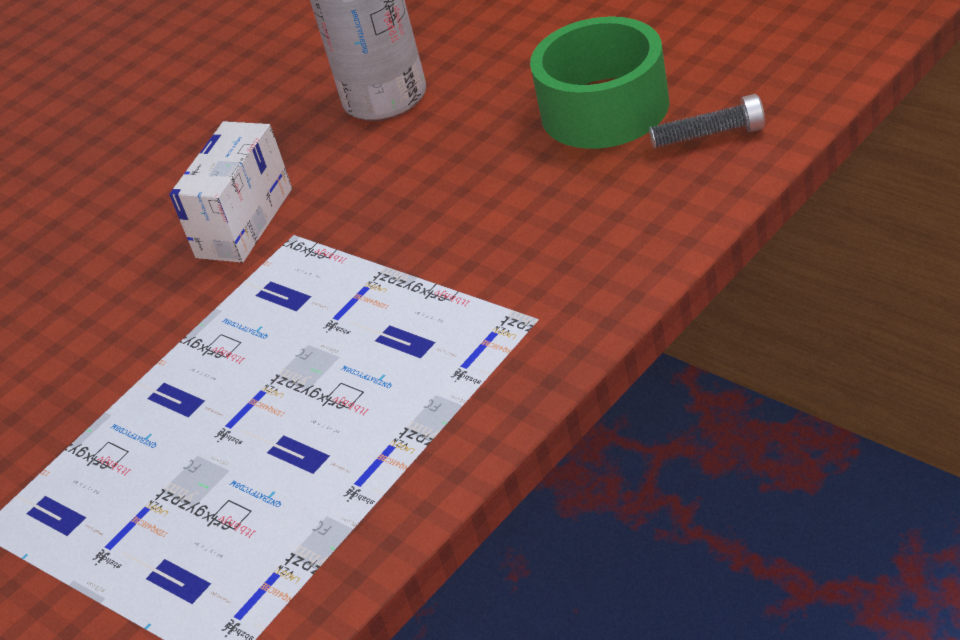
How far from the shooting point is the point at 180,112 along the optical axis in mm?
1236

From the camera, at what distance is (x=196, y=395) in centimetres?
98.6

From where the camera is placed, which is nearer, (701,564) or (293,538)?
(293,538)

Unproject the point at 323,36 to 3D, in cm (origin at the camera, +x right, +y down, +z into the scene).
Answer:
(-11.4, -20.6, 113.7)

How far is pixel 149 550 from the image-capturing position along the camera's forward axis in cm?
89.6

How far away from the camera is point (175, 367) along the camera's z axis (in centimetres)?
101.0

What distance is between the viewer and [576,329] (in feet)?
3.160

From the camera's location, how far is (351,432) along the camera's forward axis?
0.935 metres

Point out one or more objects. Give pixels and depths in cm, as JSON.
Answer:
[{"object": "box", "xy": [231, 191], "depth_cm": 105.4}]

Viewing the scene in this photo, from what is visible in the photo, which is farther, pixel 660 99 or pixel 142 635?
pixel 660 99

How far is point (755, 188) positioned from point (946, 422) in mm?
742

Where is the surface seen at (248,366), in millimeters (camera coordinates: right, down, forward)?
(-148, 30, 997)

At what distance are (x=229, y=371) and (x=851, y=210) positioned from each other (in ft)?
2.591

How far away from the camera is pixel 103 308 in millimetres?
1071

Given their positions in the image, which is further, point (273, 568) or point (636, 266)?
point (636, 266)

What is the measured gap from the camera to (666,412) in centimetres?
187.0

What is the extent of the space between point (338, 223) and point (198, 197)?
0.332ft

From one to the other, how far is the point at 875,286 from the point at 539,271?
0.705m
